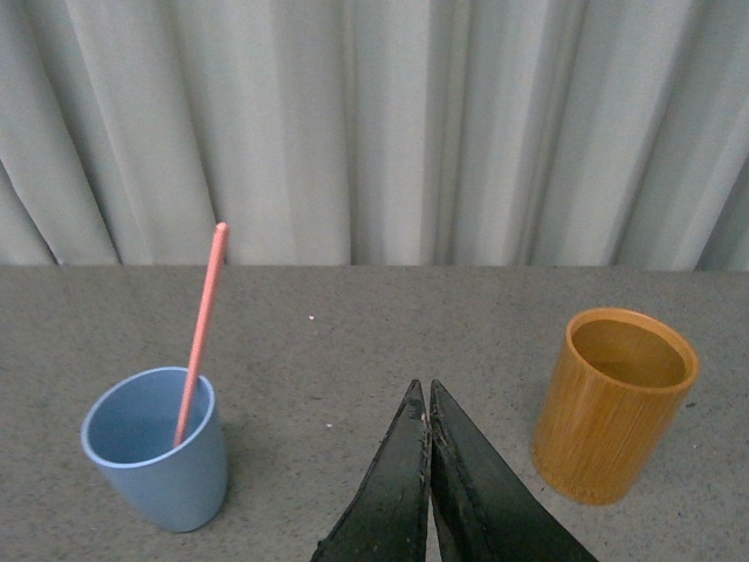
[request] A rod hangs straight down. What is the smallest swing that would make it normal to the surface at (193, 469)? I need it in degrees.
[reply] 83°
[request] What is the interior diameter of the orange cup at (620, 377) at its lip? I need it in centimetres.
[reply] 7.5 centimetres
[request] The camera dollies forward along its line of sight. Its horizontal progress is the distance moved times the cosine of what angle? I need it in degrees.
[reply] 35°
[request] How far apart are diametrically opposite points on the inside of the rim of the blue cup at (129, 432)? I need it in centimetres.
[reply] 7.1 centimetres
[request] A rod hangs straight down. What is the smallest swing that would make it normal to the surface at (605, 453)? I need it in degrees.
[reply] 89°
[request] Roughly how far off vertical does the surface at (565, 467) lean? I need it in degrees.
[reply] 1°
